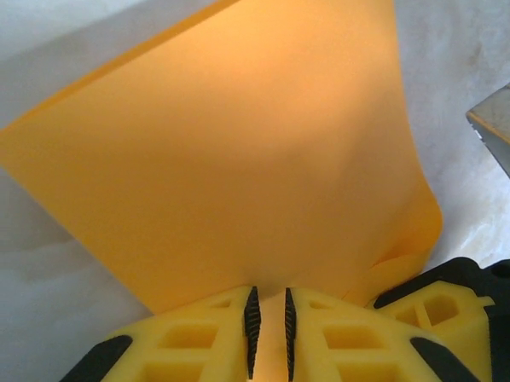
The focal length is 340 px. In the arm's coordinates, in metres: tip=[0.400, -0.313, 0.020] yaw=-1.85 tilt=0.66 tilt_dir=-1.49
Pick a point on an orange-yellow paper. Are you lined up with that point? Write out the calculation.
Orange-yellow paper: pixel (235, 153)
Spot straight below the gripper: (265, 298)
Offset right in the image ≈ -0.011 m
Offset up in the image ≈ 0.044 m
Image right, in the arm's axes = (cos(yaw), sin(yaw)) = (cos(-1.85), sin(-1.85)) = (-0.276, -0.961)
Image up, in the arm's axes = (-sin(yaw), cos(yaw)) = (0.961, -0.276)
Move = offset right × image right + offset up × image up = -0.011 × (-0.276, -0.961) + 0.044 × (0.961, -0.276) = (0.045, -0.002) m
Target = tip + move = (0.400, -0.313) + (0.045, -0.002) = (0.445, -0.315) m
Distance to move = √(0.045² + (-0.002)²) = 0.045 m
Lined up (within 0.02 m)? 0.045 ≥ 0.02, so no
